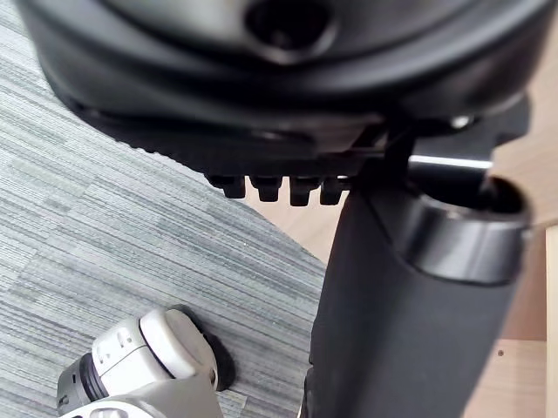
> Does point (30, 344) appear closer to the camera than point (323, 364) in this picture?
no
> I want to know how far point (56, 81) is from the camera. (Unit: cm)
4.8 centimeters from the camera.
> Which is more close to camera, point (21, 262) or point (452, 295)?
Point (452, 295) is in front.
> What depth does the camera see point (115, 272) at (cm)?
It's 50.9 centimeters away.
> Along the viewing direction, how far away is point (285, 271) (cm)?
That's 61.5 centimeters.
